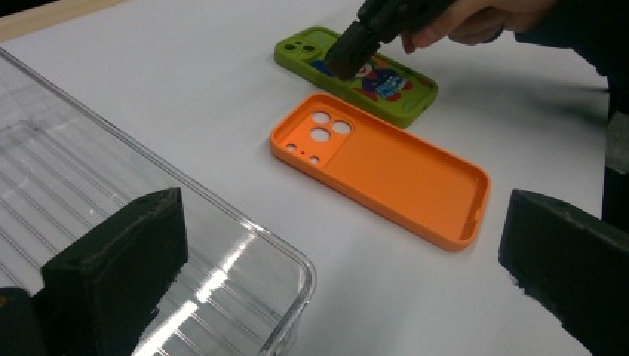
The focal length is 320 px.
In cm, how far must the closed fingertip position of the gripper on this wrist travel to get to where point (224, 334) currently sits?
9.7

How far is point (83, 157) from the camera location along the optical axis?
0.215m

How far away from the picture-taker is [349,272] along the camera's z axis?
7.20 inches

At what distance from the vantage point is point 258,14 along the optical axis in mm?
369

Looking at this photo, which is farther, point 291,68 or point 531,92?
point 531,92

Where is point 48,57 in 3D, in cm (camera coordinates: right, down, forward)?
(-23.3, -10.6, 28.0)

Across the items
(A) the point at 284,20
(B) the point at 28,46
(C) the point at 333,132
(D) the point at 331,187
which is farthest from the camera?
(A) the point at 284,20

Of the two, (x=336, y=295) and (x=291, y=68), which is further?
(x=291, y=68)

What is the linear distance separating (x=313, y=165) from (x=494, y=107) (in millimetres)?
197

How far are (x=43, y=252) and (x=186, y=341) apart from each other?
95 millimetres

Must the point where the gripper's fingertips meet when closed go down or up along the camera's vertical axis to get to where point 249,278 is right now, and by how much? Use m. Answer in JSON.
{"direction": "down", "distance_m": 0.048}

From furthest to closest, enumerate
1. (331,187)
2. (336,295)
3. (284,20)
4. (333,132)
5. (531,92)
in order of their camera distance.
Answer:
(284,20) > (531,92) > (333,132) > (331,187) > (336,295)

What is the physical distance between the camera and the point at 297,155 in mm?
224

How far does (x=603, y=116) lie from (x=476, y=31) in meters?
0.173

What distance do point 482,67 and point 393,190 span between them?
21.9 centimetres

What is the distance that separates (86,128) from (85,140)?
12 mm

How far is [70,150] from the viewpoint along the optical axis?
0.712 feet

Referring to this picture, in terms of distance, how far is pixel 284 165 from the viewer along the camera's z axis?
0.228m

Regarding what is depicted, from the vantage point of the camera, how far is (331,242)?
0.193 meters

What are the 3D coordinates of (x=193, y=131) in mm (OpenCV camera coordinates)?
(-89, -34, 240)

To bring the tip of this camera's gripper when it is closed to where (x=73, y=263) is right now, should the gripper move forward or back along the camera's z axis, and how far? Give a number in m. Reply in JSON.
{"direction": "back", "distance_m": 0.060}

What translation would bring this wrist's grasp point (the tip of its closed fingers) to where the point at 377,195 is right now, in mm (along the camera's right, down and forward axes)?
(33, 5, 106)

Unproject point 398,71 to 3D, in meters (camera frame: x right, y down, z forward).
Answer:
(0.080, -0.099, 0.303)

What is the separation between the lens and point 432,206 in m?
0.217

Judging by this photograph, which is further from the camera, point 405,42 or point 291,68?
point 291,68

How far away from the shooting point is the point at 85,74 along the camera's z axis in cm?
27.0

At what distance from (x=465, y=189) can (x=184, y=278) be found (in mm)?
193
